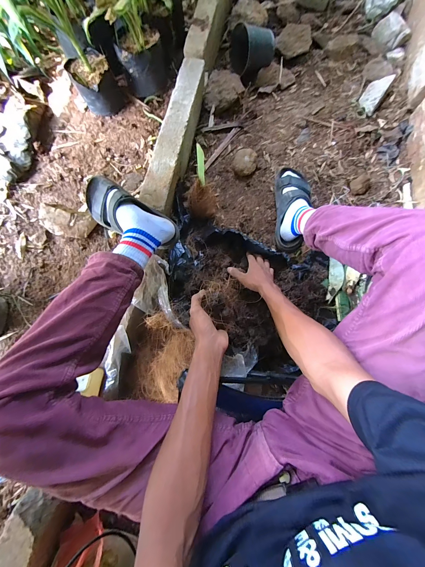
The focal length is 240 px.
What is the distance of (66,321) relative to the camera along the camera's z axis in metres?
0.405

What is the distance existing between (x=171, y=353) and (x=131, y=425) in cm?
21.7

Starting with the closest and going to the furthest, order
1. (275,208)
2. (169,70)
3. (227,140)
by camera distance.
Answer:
(275,208), (227,140), (169,70)

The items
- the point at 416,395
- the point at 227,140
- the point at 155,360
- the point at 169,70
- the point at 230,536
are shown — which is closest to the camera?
the point at 230,536

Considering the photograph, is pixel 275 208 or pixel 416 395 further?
pixel 275 208

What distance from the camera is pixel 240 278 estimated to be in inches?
25.25

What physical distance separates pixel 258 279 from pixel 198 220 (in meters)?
0.328

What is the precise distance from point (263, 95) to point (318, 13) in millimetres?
507

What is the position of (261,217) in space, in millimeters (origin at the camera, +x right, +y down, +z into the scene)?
(166, -222, 820)

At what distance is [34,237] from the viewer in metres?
0.825

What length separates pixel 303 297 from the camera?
2.280 feet

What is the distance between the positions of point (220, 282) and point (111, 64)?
3.071 feet

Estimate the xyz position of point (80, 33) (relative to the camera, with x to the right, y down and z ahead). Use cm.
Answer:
(-45.5, -86.2, 83.8)

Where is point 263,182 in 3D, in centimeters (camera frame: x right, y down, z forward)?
(17.9, -35.2, 85.2)

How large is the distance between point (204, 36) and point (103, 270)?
0.932m

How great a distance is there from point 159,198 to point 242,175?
33.9 cm

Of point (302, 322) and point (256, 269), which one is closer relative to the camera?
point (302, 322)

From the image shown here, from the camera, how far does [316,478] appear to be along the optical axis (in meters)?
0.338

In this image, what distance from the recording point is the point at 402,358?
319 millimetres

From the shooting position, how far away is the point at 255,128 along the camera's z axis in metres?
0.908

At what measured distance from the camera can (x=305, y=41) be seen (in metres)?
0.965

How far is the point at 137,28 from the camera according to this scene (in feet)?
2.744

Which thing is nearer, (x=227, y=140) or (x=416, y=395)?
(x=416, y=395)
